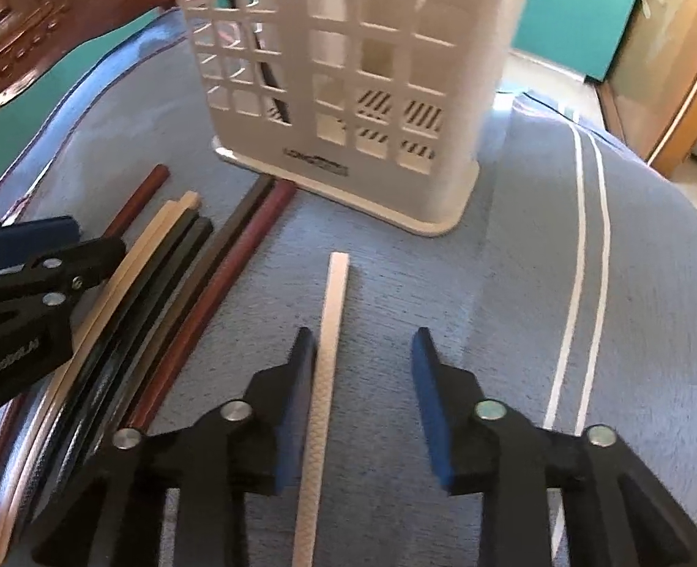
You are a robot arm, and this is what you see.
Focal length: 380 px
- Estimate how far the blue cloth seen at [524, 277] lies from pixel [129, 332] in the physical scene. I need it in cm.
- Straight line: 16 cm.
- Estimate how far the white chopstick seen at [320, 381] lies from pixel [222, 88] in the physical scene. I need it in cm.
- Straight line: 13 cm.
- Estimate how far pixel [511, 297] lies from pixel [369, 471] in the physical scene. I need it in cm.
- Straight line: 8 cm.
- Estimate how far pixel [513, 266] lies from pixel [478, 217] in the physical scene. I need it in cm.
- Straight line: 3 cm.
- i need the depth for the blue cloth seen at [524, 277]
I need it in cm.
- About 14 cm.
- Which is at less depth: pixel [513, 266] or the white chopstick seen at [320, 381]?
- Closer: the white chopstick seen at [320, 381]
